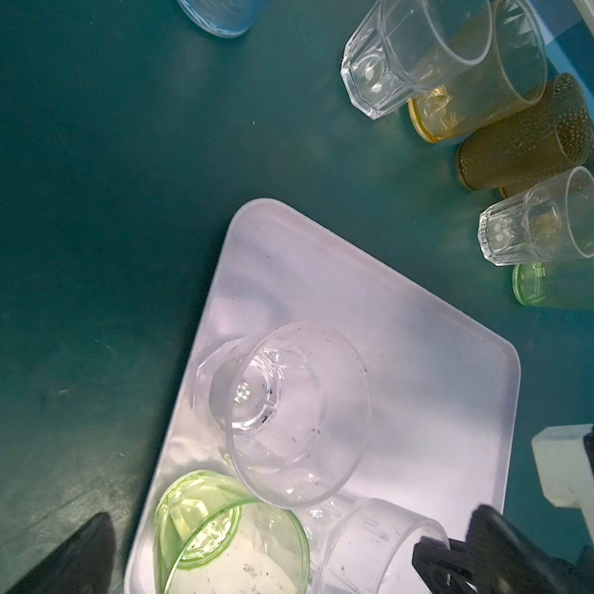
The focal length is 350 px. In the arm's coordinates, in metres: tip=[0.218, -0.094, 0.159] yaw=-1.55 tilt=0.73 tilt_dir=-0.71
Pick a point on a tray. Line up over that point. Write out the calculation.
Tray: pixel (292, 273)
Going straight down, the gripper lands at: (169, 425)
Offset right in the picture ≈ 0.090 m
Offset up in the picture ≈ 0.094 m
Picture right, in the arm's axes = (cos(yaw), sin(yaw)) = (cos(-1.55), sin(-1.55)) = (0.021, -1.000)
Picture up, in the arm's axes = (-sin(yaw), cos(yaw)) = (1.000, 0.021)
Move = offset right · picture right + offset up · picture up = 0.090 · (0.021, -1.000) + 0.094 · (1.000, 0.021) = (0.096, -0.088) m
Target = tip + move = (0.218, -0.094) + (0.096, -0.088) = (0.314, -0.182) m
Distance to move = √(0.096² + (-0.088)²) = 0.130 m
Lined up already (within 0.02 m)? 0.130 ≥ 0.02, so no
